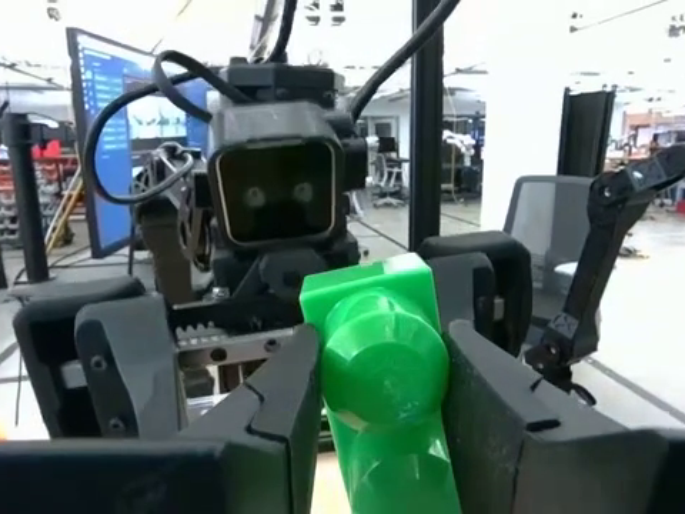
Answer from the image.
sensor-to-spot at pixel (x=127, y=401) distance ... 6 inches
measured distance the spot at pixel (x=286, y=182) to the spot at pixel (x=671, y=79) ... 255 inches
depth of the spot at pixel (x=411, y=441) ... 4 inches
the spot at pixel (x=461, y=333) camera range ... 4 inches
